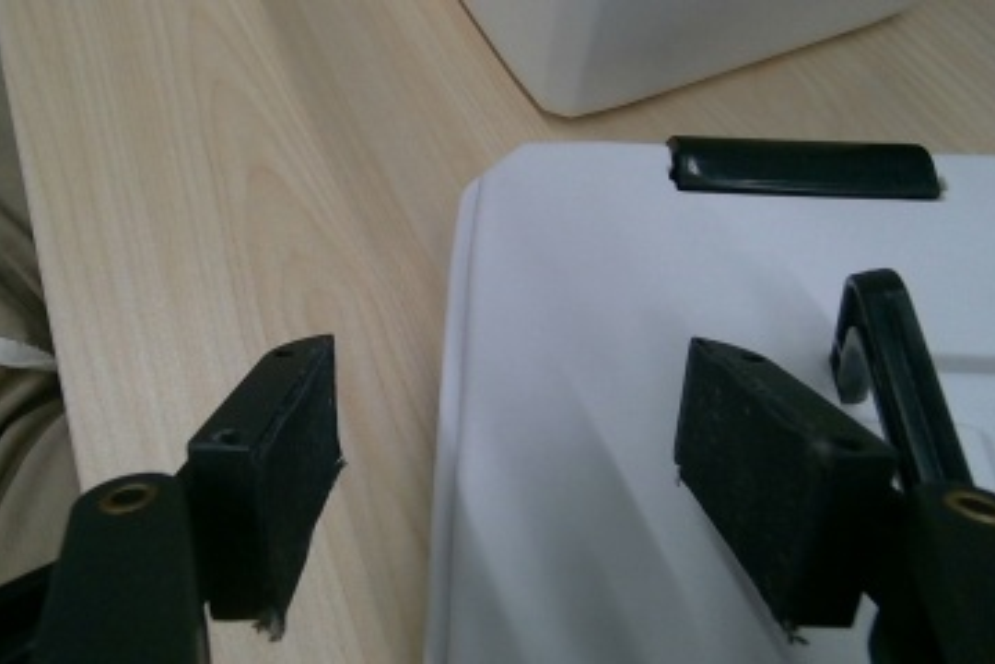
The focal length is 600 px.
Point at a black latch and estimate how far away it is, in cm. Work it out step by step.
Pixel: (802, 167)
Edges: (672, 163), (934, 173)
Apparent size = √((934 − 672)² + (173 − 163)²) = 262 px
Actual size ≈ 6.8 cm
Depth = focal length × actual size / apparent size = 600 × 6.8 / 262 = 15.6 cm
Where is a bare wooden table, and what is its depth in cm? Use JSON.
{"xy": [225, 167], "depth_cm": 19.4}
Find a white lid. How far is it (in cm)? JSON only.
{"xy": [637, 302], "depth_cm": 14.1}
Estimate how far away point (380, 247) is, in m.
0.18
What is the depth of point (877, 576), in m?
0.07
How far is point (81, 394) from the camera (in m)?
0.16
